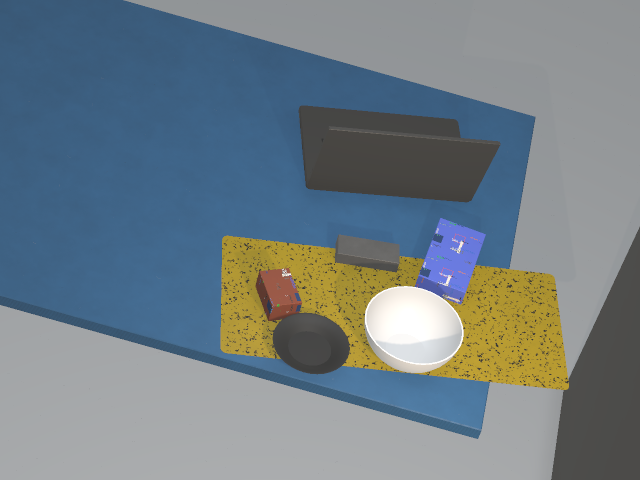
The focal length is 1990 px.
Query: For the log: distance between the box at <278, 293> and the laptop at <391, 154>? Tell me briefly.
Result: Roughly 0.38 metres in a straight line.
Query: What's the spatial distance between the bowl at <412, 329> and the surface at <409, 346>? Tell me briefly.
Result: 0.04 metres
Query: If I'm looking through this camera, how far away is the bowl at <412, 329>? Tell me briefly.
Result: Estimated at 3.81 metres.
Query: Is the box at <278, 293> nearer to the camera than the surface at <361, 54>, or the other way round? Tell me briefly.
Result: The box at <278, 293> is closer to the camera.
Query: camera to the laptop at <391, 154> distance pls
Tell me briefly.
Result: 3.91 metres or so.
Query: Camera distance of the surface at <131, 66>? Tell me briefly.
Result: I'd say 4.15 metres.
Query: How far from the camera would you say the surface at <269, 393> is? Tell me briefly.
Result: 4.73 metres, roughly.
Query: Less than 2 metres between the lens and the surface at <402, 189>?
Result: no
